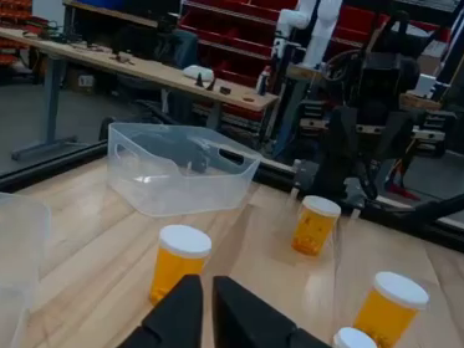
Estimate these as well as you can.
1. I need to center on the round white cap at pixel <322, 205>. Shift left or right?
right
2. Camera-to-round white cap at pixel <322, 205> range?
49.7 cm
